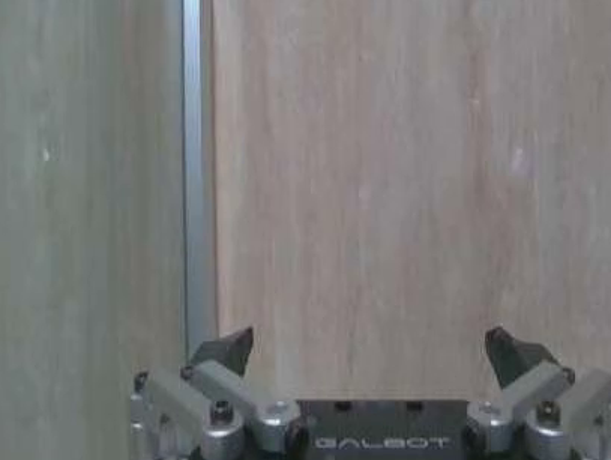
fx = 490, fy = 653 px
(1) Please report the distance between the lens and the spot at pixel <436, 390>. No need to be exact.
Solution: 24 in
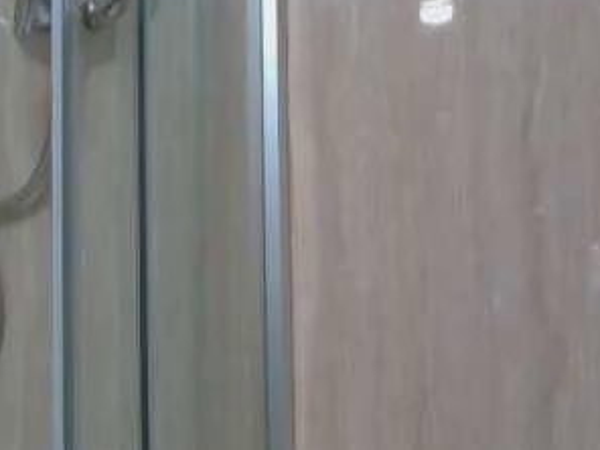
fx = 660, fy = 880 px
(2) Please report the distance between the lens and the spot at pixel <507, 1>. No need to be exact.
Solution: 36 in
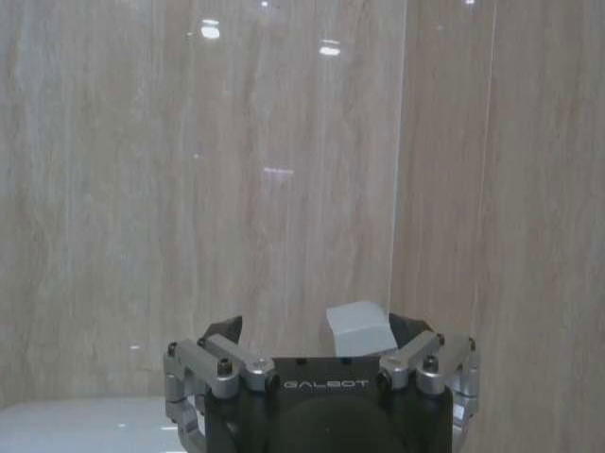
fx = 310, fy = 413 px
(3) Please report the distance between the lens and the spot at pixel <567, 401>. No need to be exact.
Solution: 11 in
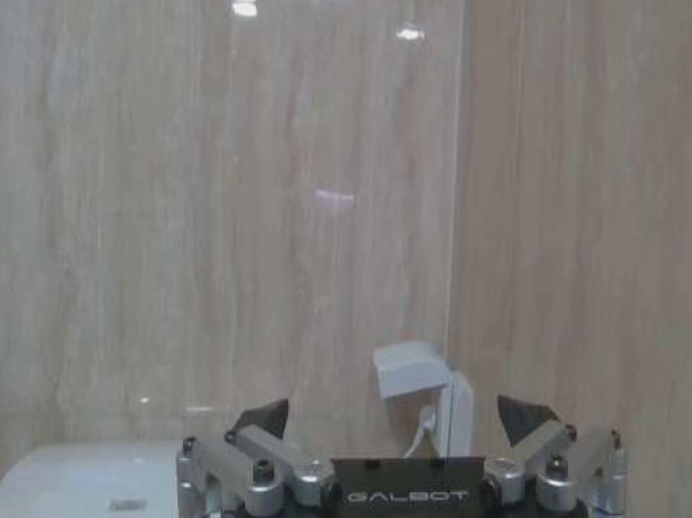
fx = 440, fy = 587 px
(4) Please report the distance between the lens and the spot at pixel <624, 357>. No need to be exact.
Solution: 13 in
